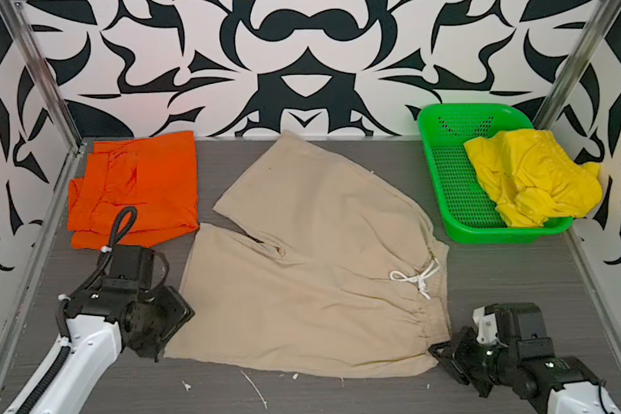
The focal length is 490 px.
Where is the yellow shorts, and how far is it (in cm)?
(532, 181), 100.5 cm
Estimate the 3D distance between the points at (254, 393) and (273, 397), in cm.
3.3
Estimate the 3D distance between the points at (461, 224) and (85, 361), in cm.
73.4
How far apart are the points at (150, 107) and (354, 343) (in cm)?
74.3
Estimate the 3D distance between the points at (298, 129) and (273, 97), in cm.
12.3
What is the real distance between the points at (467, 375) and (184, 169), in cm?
72.3
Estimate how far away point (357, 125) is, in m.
1.26
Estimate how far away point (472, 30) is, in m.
1.06
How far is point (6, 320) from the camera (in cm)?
98.5
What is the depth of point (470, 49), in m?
1.10
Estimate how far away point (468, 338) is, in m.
0.78
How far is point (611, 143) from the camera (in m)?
1.00
